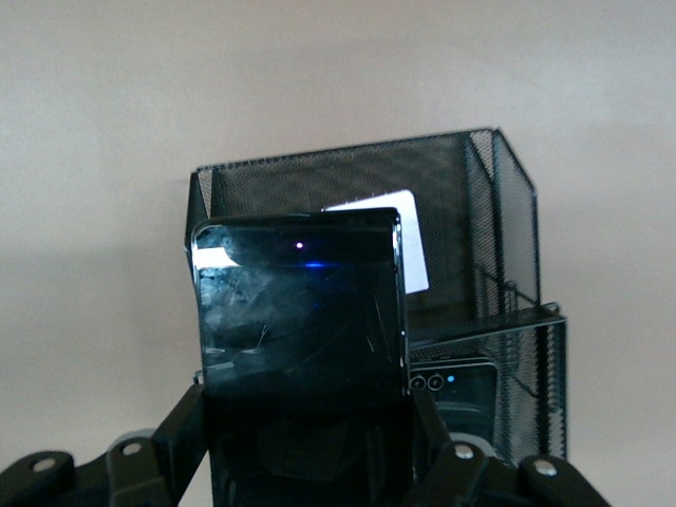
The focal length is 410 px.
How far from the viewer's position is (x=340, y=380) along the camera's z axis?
0.452 ft

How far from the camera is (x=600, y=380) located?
1.559ft

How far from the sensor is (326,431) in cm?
13.9

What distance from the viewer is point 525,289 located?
32.1 centimetres

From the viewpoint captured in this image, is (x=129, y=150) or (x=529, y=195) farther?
(x=129, y=150)

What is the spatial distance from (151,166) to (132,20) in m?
0.122

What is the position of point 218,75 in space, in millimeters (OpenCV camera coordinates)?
(-109, -160, 361)

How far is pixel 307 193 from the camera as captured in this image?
1.283 feet

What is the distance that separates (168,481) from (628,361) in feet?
1.743

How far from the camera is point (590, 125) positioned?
41.0 cm

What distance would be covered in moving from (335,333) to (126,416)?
0.383 metres

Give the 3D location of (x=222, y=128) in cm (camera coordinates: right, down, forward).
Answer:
(-10.8, -11.6, 37.1)

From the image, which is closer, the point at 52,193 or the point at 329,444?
the point at 329,444

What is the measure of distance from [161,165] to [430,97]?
25.9 cm

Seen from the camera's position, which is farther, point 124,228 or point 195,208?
point 124,228

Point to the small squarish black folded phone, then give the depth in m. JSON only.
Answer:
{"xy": [300, 306], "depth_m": 0.137}

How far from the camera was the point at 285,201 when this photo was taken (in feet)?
1.280

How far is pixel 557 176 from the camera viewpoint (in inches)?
16.43
